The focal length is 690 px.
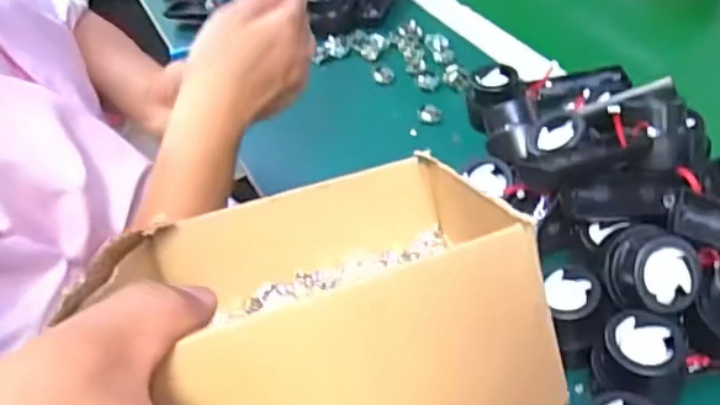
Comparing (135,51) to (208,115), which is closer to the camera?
(208,115)

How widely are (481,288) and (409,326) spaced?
28 mm

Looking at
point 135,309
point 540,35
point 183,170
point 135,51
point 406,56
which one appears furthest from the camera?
point 540,35

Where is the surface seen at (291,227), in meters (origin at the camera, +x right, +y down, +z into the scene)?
(-0.041, 0.015, 0.442)

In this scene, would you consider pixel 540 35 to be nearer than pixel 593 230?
No

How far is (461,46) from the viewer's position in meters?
0.768

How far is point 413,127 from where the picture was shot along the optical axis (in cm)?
68.6

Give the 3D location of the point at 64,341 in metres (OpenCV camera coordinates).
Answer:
(-0.077, 0.037, 0.197)

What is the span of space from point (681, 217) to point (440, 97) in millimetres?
328

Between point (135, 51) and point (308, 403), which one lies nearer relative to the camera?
point (308, 403)

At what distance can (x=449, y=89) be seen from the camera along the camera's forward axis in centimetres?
72.4

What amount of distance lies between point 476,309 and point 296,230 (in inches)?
8.57

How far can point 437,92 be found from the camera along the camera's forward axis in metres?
0.721

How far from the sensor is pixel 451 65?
72.4 cm

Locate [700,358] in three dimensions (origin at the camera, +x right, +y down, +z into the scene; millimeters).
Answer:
(220, 101, 427)

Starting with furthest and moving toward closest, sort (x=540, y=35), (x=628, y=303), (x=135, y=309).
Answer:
(x=540, y=35), (x=628, y=303), (x=135, y=309)

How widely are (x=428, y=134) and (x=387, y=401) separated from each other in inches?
18.30

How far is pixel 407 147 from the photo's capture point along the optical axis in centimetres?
66.8

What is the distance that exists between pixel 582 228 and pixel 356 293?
308 mm

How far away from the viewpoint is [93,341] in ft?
0.658

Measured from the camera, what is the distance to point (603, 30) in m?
1.950

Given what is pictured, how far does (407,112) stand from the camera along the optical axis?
703 mm

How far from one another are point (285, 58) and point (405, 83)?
24.5cm
